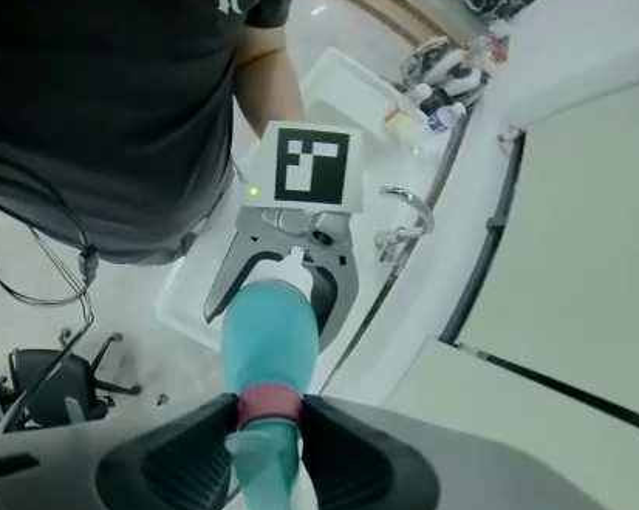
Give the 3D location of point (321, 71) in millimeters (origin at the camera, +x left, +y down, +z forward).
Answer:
(-31, -606, 690)

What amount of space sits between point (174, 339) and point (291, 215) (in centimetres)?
143.7

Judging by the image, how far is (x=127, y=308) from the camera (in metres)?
1.094

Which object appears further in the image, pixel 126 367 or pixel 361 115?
pixel 126 367

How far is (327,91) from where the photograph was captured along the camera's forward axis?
710 mm

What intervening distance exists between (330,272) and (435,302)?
1407 millimetres

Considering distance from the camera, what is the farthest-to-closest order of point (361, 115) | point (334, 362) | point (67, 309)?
point (67, 309) → point (361, 115) → point (334, 362)

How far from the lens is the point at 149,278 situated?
115.4 cm

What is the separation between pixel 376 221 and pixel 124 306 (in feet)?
4.805

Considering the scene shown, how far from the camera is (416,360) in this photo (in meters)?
1.286

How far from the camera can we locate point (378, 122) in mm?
767

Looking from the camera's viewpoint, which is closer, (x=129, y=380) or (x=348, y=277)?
(x=348, y=277)

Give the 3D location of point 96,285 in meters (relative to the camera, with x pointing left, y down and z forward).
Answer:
(1.373, 0.156, 1.031)

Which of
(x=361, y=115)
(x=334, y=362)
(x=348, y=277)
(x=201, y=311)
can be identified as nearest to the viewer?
(x=348, y=277)

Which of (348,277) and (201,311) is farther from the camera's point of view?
(201,311)

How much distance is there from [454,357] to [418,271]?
1.860 feet

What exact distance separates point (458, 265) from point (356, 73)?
1240 mm

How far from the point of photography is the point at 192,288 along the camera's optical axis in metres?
0.548

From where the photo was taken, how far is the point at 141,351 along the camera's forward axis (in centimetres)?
111.0

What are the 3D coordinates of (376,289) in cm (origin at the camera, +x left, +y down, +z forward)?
(-17.3, 10.2, 70.1)

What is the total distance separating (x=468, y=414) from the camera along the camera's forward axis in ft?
2.741

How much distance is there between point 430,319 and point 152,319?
5.627 ft

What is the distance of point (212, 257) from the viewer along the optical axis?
57.0cm
